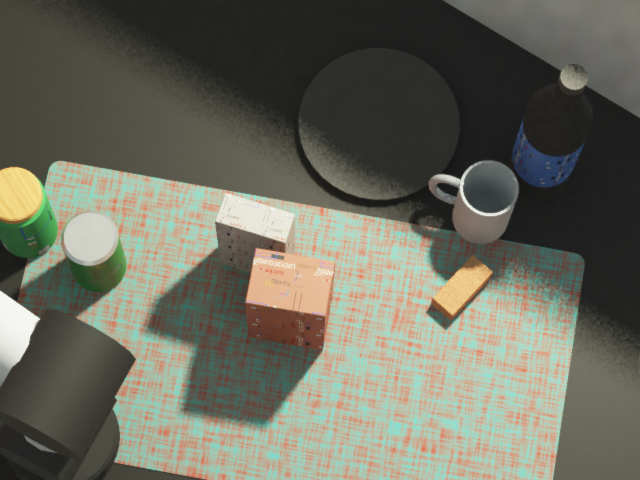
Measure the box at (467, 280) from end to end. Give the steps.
True size ≈ 7.7 cm
Edges: (440, 310), (483, 264)
Size in pixels = √((483 − 440)² + (310 − 264)²) = 63 px
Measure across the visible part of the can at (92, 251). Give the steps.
True size ≈ 6.2 cm
Edges: (67, 259), (120, 243)
Size in pixels = √((120 − 67)² + (259 − 243)²) = 55 px
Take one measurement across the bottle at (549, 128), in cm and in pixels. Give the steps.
True size ≈ 7.4 cm
Edges: (523, 119), (584, 140)
Size in pixels = √((584 − 523)² + (140 − 119)²) = 65 px
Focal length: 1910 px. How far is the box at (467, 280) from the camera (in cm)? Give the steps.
Depth = focal length × true size / size in pixels = 1910 × 7.7 / 63 = 233.4 cm
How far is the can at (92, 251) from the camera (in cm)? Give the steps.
Depth = focal length × true size / size in pixels = 1910 × 6.2 / 55 = 215.3 cm
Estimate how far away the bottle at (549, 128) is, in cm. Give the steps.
Depth = focal length × true size / size in pixels = 1910 × 7.4 / 65 = 217.4 cm
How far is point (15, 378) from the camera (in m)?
1.820
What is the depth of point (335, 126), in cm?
235.6
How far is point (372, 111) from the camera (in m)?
2.362
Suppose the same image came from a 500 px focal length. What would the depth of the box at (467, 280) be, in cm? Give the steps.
Depth = focal length × true size / size in pixels = 500 × 7.7 / 63 = 61.1 cm
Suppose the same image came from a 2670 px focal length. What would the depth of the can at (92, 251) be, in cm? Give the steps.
Depth = focal length × true size / size in pixels = 2670 × 6.2 / 55 = 301.0 cm
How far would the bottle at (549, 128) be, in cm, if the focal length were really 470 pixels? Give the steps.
Depth = focal length × true size / size in pixels = 470 × 7.4 / 65 = 53.5 cm
